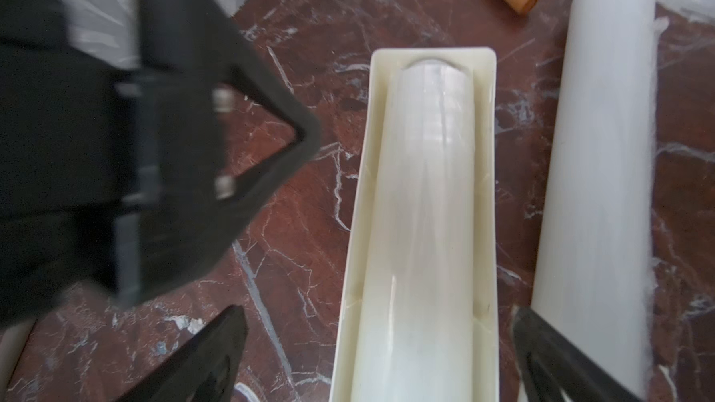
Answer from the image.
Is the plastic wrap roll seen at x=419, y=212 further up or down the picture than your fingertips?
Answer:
Up.
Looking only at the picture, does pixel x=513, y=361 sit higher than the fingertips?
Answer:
Nope.
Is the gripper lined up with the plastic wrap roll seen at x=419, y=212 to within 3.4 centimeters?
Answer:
Yep.
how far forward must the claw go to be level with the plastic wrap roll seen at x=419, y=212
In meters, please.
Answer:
0.061 meters forward.
